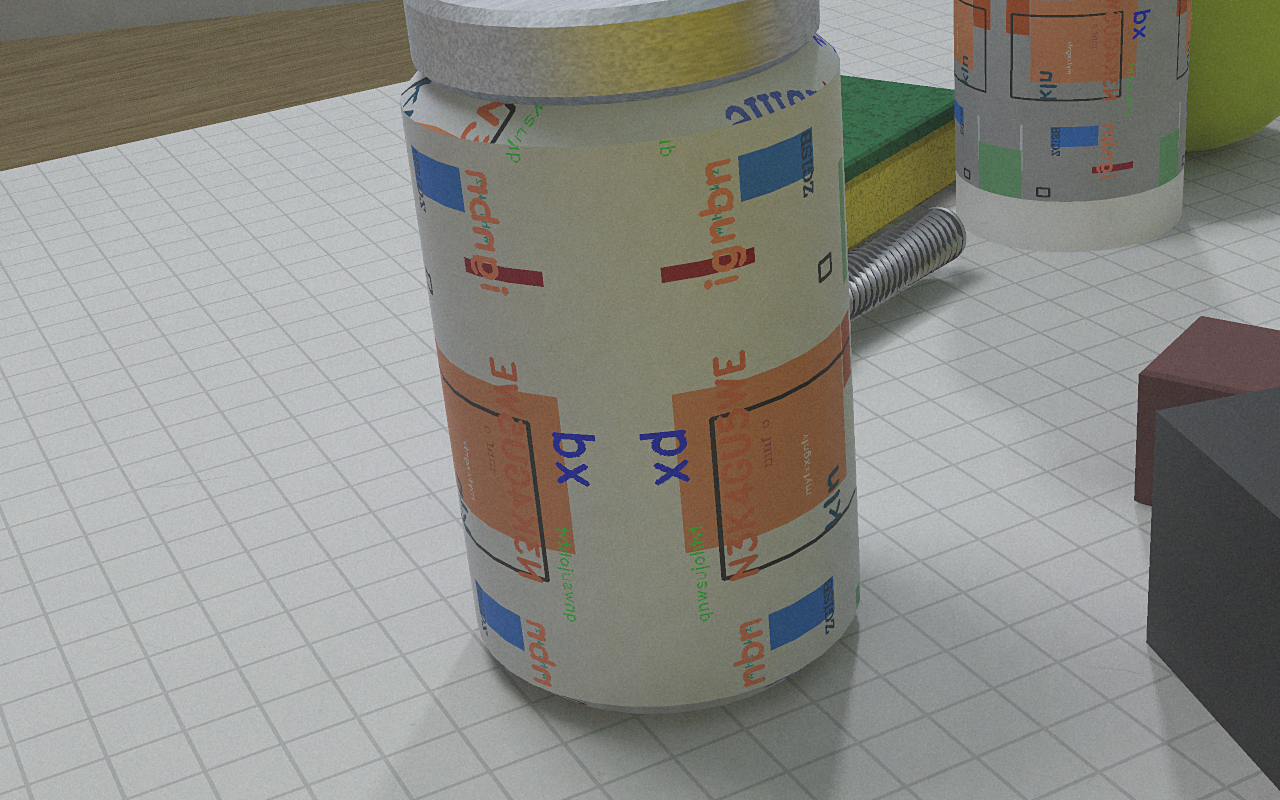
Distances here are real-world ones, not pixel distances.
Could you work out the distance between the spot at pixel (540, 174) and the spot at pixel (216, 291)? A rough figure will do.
11in
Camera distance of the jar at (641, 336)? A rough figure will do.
12in
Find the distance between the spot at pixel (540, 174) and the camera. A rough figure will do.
11in
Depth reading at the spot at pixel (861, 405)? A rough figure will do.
18in
